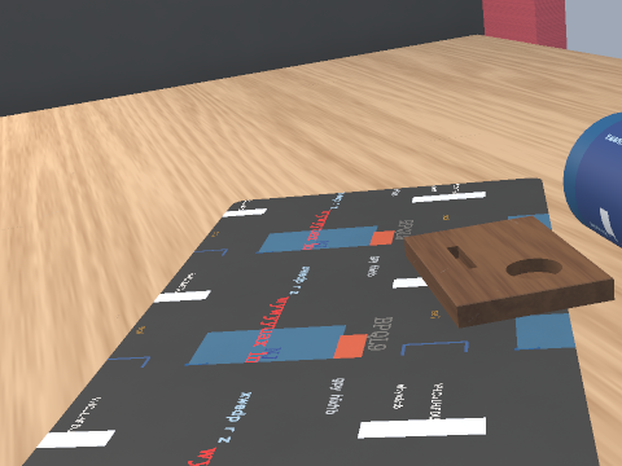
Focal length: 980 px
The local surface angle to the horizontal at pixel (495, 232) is 0 degrees.
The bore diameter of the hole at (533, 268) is 28 mm.
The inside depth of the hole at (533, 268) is 7 mm.
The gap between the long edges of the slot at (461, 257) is 7 mm.
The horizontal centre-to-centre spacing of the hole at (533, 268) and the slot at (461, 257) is 43 mm.
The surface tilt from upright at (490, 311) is 0 degrees.
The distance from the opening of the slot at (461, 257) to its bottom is 7 mm.
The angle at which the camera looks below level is 18 degrees.
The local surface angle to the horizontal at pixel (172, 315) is 0 degrees.
